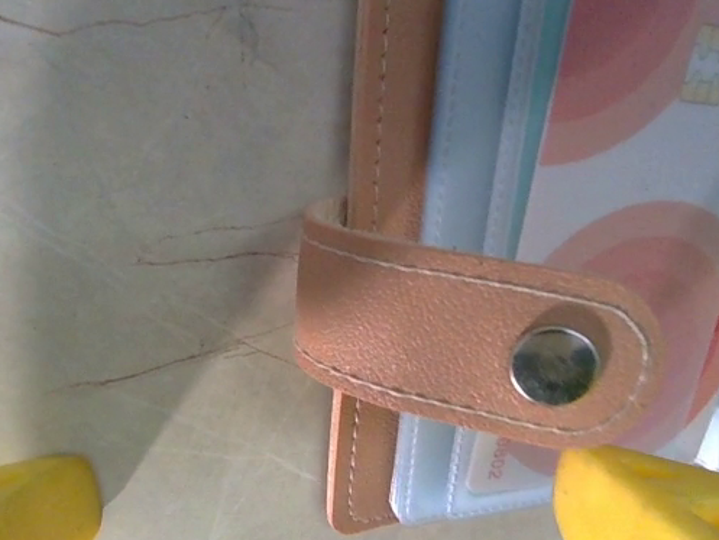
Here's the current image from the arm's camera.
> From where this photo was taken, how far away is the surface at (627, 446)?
Around 11.2 cm.
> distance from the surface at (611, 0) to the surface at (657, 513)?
Around 6.7 cm.
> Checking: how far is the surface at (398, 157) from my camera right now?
Around 8.1 cm.
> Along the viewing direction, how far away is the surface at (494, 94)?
Around 8.0 cm.
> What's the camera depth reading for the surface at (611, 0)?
Around 8.0 cm.
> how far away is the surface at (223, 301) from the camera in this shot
Around 8.6 cm.
